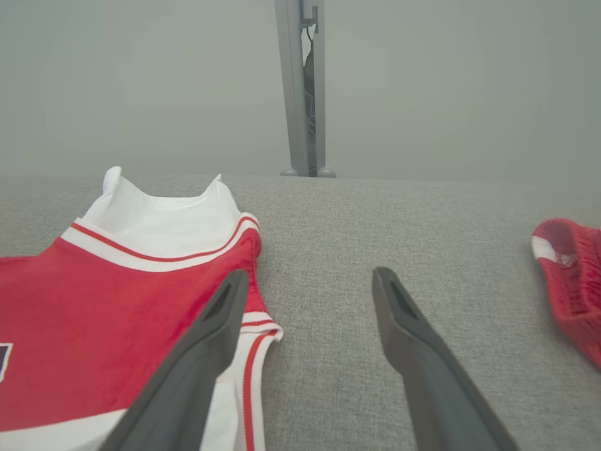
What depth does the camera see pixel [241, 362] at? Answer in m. 0.128 m
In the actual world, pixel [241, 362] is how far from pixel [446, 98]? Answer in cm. 53.3 cm
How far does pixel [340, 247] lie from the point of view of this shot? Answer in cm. 22.0 cm
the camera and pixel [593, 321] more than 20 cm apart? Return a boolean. false
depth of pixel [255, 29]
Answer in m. 0.505 m
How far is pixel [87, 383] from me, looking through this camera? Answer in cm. 13.8 cm
